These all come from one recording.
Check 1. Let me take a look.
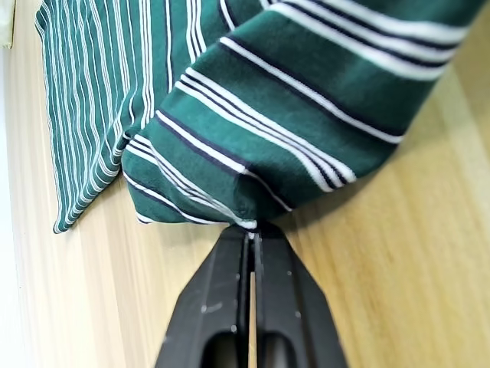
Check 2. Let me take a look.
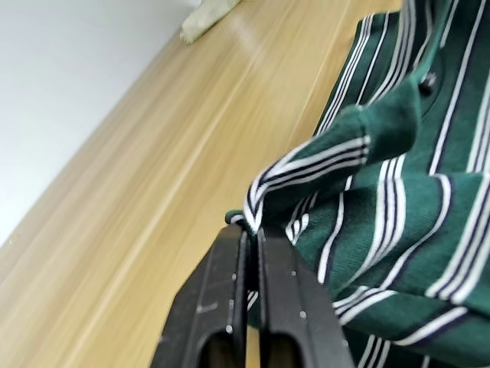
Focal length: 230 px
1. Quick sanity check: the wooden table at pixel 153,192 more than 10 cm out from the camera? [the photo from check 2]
Yes
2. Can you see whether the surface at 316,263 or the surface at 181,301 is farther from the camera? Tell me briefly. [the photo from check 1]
The surface at 316,263 is further.
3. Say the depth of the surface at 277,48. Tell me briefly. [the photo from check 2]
Roughly 34.3 cm.
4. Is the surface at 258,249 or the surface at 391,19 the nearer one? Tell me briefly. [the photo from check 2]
The surface at 258,249 is closer to the camera.
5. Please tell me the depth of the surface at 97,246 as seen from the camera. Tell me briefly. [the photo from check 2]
About 29.4 cm from the camera.
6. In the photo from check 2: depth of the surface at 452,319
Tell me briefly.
9.2 cm, roughly.
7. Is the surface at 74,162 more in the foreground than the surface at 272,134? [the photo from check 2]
No
